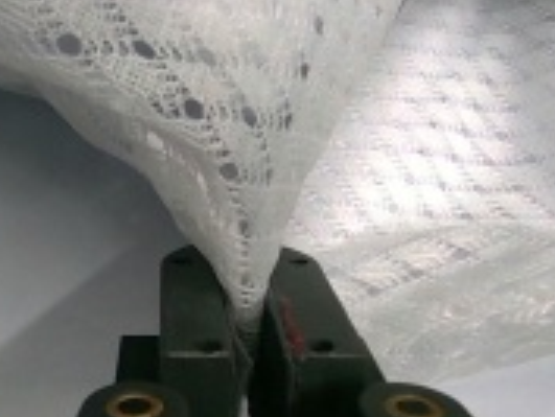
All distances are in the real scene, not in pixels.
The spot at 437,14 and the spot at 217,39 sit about 8.8 cm from each other.
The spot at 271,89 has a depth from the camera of 8.3 cm.
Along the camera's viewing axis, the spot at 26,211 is 10.8 cm out.
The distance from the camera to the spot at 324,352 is 7.5 cm.
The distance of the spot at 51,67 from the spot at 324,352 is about 4.9 cm.
